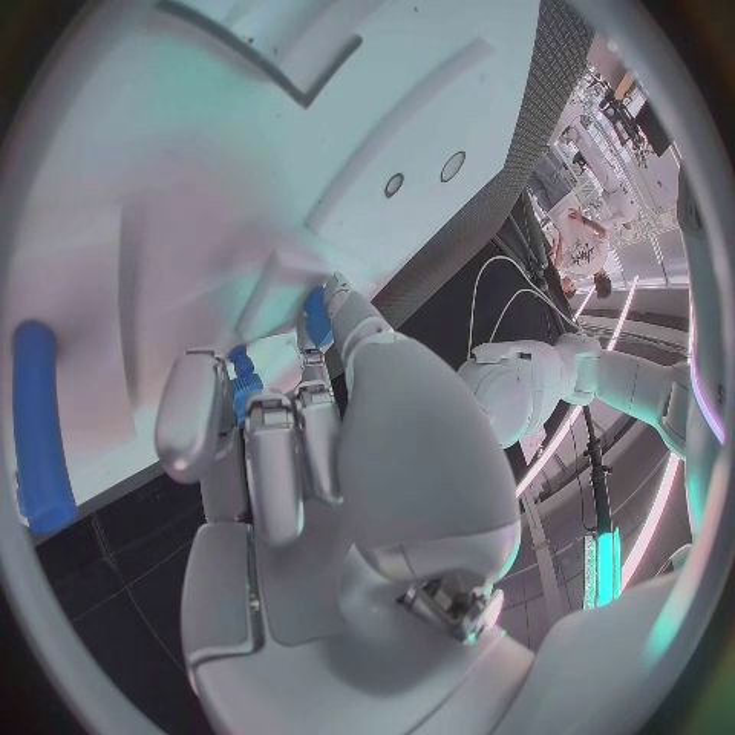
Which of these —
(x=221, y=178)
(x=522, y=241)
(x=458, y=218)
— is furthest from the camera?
(x=522, y=241)

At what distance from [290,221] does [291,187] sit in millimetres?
15

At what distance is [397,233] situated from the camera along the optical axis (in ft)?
0.466

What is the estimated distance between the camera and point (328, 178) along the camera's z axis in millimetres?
73

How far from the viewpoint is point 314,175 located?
0.224ft

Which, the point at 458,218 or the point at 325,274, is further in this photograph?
the point at 458,218

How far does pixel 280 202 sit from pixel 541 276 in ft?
2.435

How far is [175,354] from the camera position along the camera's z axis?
81 mm

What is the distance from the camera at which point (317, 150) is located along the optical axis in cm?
6.0

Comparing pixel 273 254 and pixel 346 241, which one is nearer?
pixel 273 254

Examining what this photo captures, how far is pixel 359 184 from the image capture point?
7.9 cm

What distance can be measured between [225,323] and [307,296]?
5.3cm

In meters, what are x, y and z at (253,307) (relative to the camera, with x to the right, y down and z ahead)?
(-0.059, -0.026, 0.102)

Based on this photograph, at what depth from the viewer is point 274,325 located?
0.128 meters

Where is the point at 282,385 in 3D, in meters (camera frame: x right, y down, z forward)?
(-0.111, 0.021, 0.279)

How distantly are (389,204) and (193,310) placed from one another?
111 mm

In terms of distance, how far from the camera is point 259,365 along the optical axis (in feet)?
0.572

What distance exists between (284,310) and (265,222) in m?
0.055

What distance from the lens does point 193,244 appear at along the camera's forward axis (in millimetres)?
54

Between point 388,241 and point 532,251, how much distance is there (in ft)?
2.178

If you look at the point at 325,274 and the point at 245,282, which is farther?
the point at 325,274

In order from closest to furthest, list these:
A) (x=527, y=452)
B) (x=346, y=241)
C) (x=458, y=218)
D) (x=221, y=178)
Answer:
(x=221, y=178)
(x=346, y=241)
(x=458, y=218)
(x=527, y=452)

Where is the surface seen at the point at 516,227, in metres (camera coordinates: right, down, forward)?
(0.518, -0.372, 0.512)
